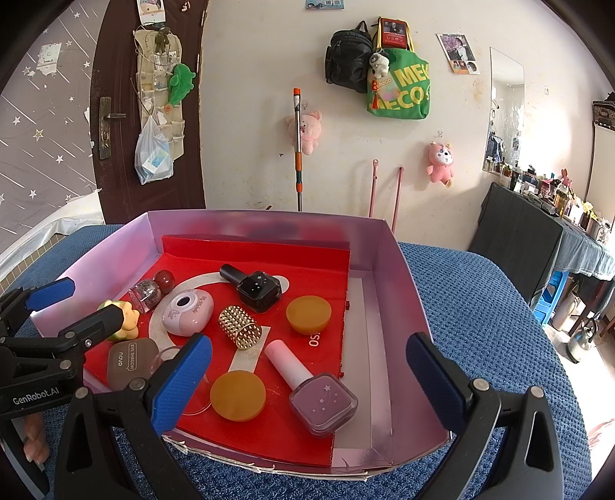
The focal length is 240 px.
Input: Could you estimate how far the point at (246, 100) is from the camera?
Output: 41.4in
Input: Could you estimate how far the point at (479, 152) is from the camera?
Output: 39.2in
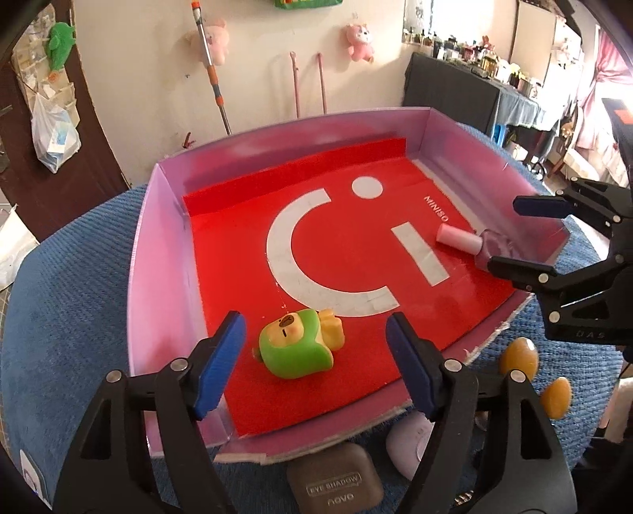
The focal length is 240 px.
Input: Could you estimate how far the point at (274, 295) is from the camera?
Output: 6.9in
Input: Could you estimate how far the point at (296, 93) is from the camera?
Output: 42.3in
